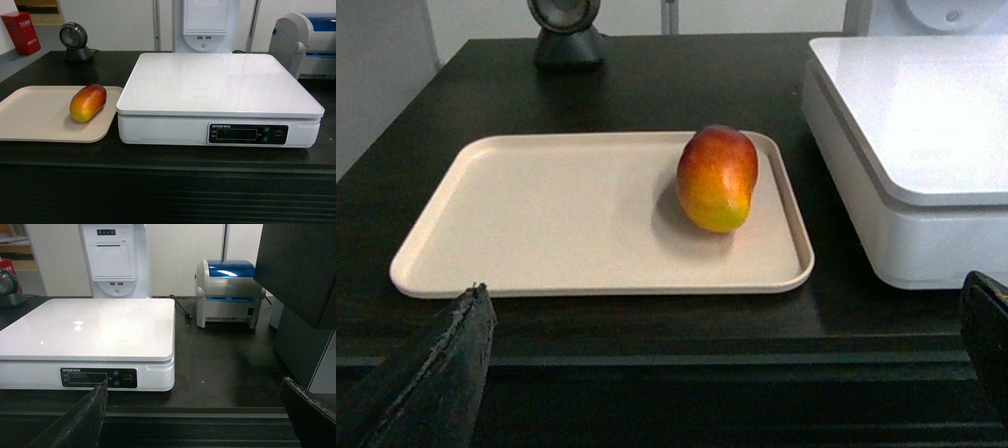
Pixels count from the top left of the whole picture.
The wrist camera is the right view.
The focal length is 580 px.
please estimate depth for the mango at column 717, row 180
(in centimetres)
42.8
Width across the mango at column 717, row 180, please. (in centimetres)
5.9
